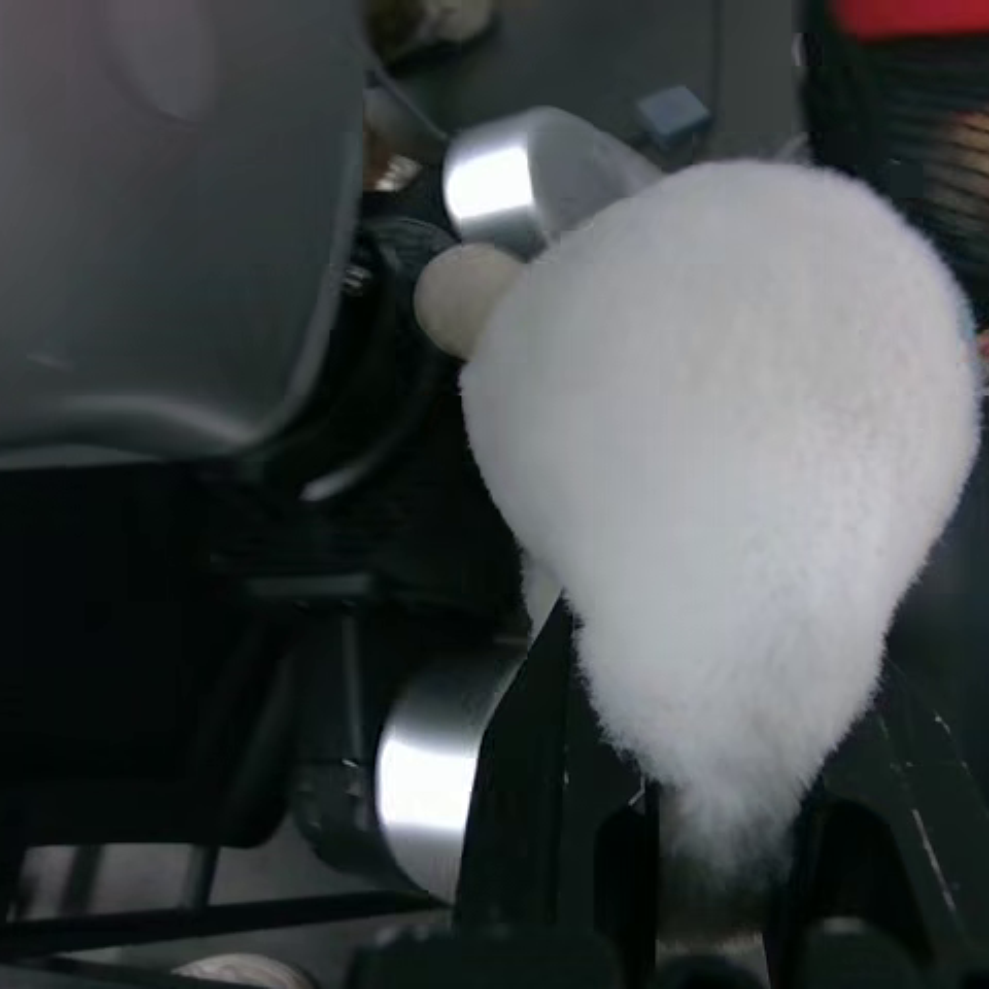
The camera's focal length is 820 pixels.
Tell me the distance from the viewpoint to the white fluffy wad @ (728, 476). The white fluffy wad @ (728, 476) has a depth from the camera of 0.061 m.
the white fluffy wad @ (728, 476), width The breadth of the white fluffy wad @ (728, 476) is about 0.039 m.
